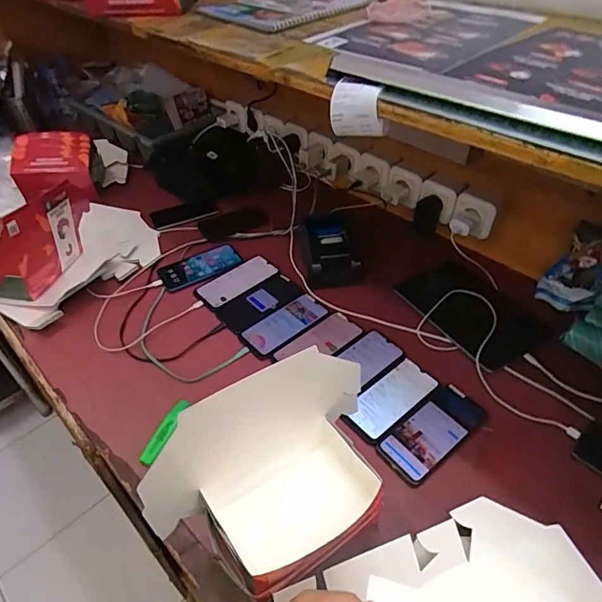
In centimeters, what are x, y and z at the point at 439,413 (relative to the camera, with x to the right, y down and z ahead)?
(20.9, 17.1, 68.4)

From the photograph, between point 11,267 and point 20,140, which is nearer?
point 11,267

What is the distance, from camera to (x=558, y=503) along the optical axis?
0.579 meters

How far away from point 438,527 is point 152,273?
70.2 centimetres

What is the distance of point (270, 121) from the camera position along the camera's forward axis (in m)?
1.133

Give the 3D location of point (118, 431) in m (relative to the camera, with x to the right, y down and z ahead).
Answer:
(-0.271, 0.194, 0.669)

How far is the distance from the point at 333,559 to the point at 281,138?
0.903m

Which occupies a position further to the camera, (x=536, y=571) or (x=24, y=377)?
(x=24, y=377)

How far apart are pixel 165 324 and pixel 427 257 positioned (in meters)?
0.559

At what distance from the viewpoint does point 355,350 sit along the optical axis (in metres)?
0.774

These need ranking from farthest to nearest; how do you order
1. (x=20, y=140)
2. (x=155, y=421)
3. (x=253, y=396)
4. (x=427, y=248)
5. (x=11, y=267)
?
(x=20, y=140), (x=427, y=248), (x=11, y=267), (x=155, y=421), (x=253, y=396)

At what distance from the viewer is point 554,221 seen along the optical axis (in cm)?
79.7

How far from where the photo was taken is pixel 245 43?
65.7 cm

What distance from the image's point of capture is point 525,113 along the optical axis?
0.411 metres

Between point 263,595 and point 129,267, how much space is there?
70.5 centimetres

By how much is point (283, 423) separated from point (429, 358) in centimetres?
32.9

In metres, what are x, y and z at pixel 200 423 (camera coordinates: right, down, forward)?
(-0.103, 0.126, 0.465)

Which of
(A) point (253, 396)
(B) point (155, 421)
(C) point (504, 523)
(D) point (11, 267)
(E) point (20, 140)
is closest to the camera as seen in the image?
(A) point (253, 396)

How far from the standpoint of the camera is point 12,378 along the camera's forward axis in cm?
155.5

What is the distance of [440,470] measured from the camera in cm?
62.6

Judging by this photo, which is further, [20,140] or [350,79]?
[20,140]

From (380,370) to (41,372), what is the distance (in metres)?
0.567

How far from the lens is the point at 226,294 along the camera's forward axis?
34.88 inches
